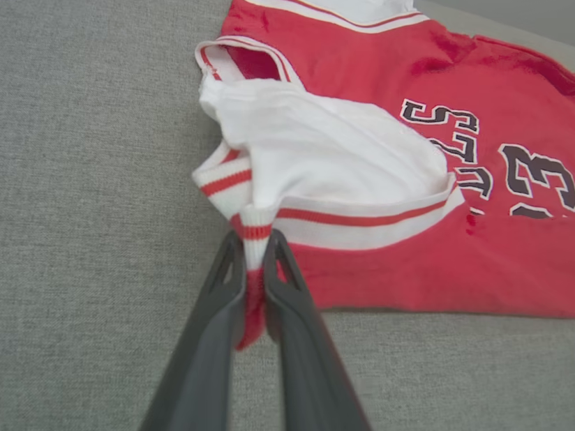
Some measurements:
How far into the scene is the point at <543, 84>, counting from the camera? 13 inches
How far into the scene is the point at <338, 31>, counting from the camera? 10 inches
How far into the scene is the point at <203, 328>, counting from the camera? 3 inches
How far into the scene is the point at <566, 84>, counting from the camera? 14 inches
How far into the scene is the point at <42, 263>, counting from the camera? 6 inches
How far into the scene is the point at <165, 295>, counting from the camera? 6 inches
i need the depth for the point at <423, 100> 11 inches
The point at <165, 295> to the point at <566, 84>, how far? 16 inches
